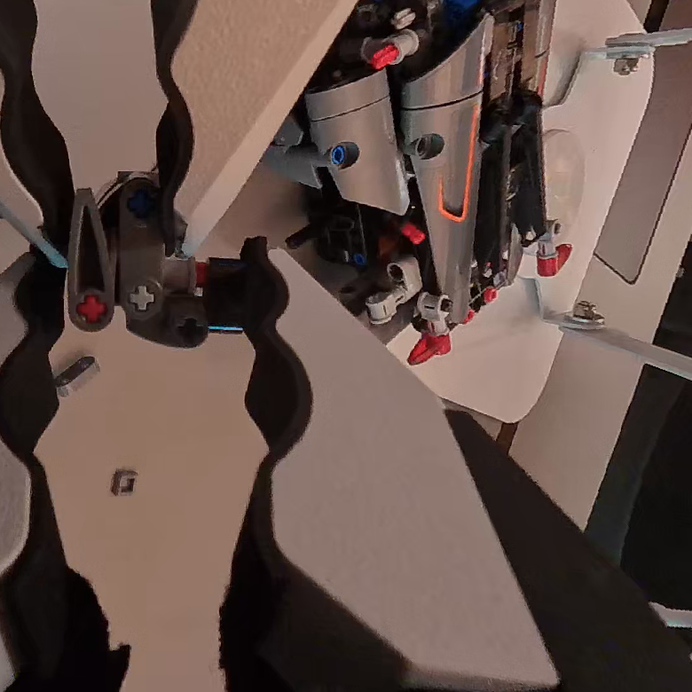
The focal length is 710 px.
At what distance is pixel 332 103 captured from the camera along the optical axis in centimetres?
21.1

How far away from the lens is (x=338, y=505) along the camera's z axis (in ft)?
0.269

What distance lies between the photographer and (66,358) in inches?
8.14

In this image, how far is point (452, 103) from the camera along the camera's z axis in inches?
8.85

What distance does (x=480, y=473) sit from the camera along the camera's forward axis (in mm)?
91

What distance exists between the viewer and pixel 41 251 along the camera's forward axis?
0.115 meters

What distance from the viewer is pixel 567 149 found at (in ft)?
1.290

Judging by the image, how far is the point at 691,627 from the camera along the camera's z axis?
1.067 ft
